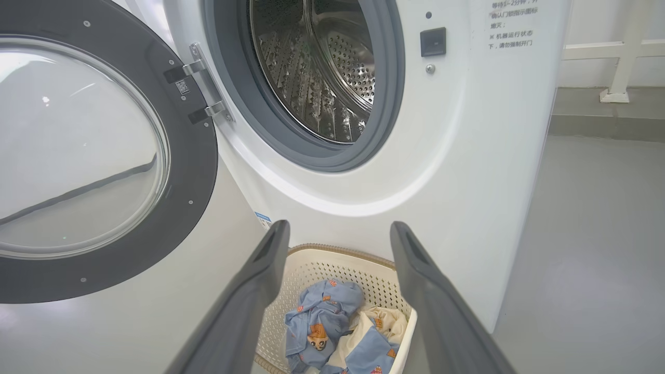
Query: Please determine how far apart the basket at x=332, y=269 and the spot at pixel x=559, y=267 are.
A. 0.460 m
B. 0.884 m
C. 0.240 m
Result: A
Query: How far away from the viewer does the basket at x=332, y=269 sit?
A. 0.546 m
B. 0.879 m
C. 1.416 m
Result: A
Query: Compute the depth of the spot at pixel x=142, y=125 in camera coordinates.
A. 0.418 m
B. 0.225 m
C. 0.777 m
D. 0.121 m
Result: A
Query: does the spot at pixel x=376, y=342 exceed 1 m in distance from the camera
A. Yes
B. No
Result: B
